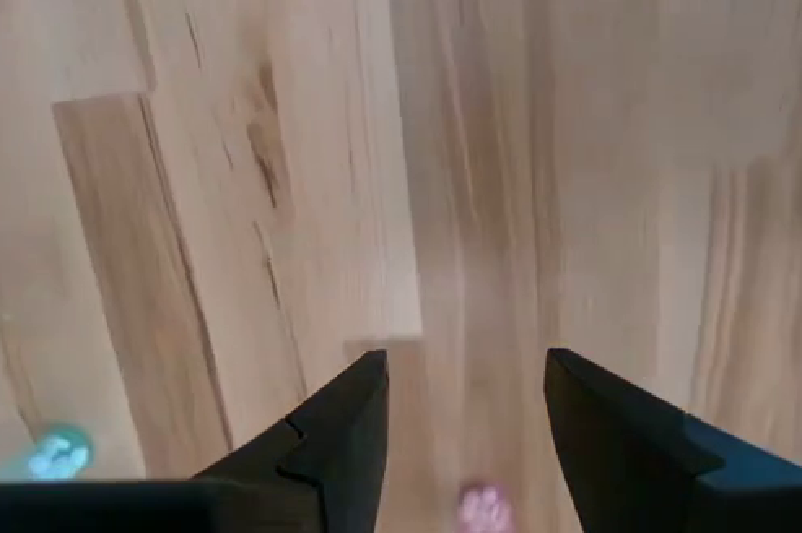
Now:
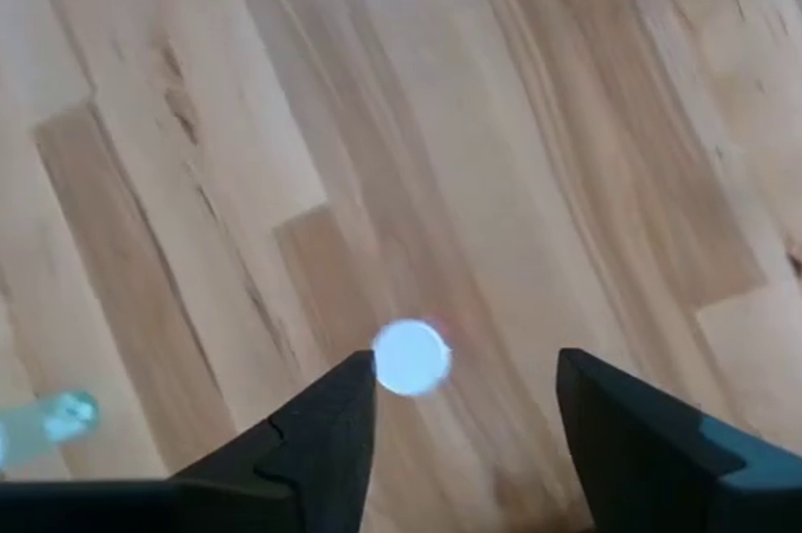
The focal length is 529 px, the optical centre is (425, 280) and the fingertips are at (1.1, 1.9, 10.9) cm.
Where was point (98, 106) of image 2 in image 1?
[153, 108]
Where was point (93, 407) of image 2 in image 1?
[88, 447]
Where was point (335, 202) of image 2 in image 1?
[431, 338]
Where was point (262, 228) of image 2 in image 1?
[335, 337]
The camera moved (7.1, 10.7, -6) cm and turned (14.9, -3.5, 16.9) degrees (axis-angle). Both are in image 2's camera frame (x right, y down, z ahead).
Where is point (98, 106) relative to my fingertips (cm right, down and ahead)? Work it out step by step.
In image 1: (153, 108)
Lens distortion: small
With the camera's turn undone = (153, 108) rotated by (-14.9, 3.5, -16.9) degrees = (183, 328)
Parallax in y = 328 − 106 = 222 px
Pixels from centre = 328 − 280 = 48 px
Depth = (focal length × move down − pixels from centre × move ahead) / parallax = (529 × 10.7 − 48 × (-6)) / 222 = (5660.3 − (-288)) / 222 = 5948.3 / 222 = 26.8 cm
Right of the camera ≈ -16.8 cm
Down from the camera ≈ -8.9 cm
From the fingertips = (right, down, depth) − fingertips = (-16.8, -8.9, 26.8) − (1.1, 1.9, 10.9) = (-17.9, -10.8, 15.9) cm
Between the fingers? no
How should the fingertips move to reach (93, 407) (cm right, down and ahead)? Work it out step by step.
In image 1: (88, 447)
Lens distortion: small
With the camera's turn undone = (88, 447) rotated by (-14.9, 3.5, -16.9) degrees = (175, 707)
Parallax in y = 707 − 407 = 300 px
Pixels from centre = 707 − 280 = 427 px
Depth = (focal length × move down − pixels from centre × move ahead) / parallax = (529 × 10.7 − 427 × (-6)) / 300 = (5660.3 − (-2562)) / 300 = 8222.3 / 300 = 27.4 cm
Right of the camera ≈ -17.4 cm
Down from the camera ≈ 6.7 cm
From the fingertips = (right, down, depth) − fingertips = (-17.4, 6.7, 27.4) − (1.1, 1.9, 10.9) = (-18.5, 4.8, 16.5) cm
Between the fingers? no
